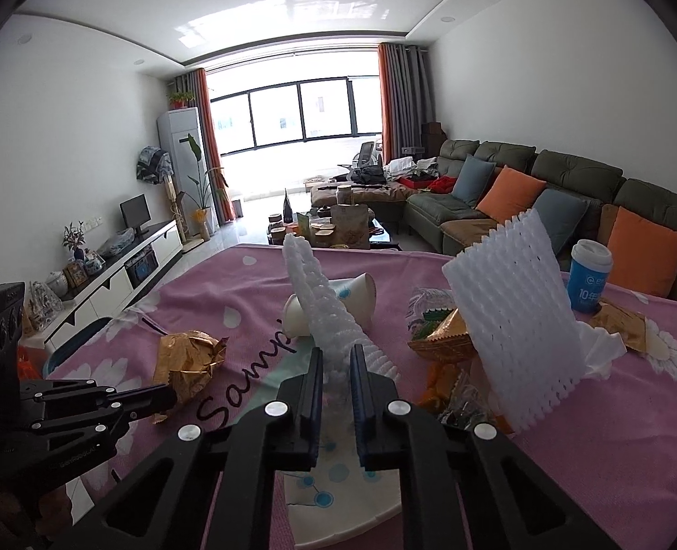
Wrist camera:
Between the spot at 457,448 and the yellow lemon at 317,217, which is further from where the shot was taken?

I can't find the yellow lemon in this picture.

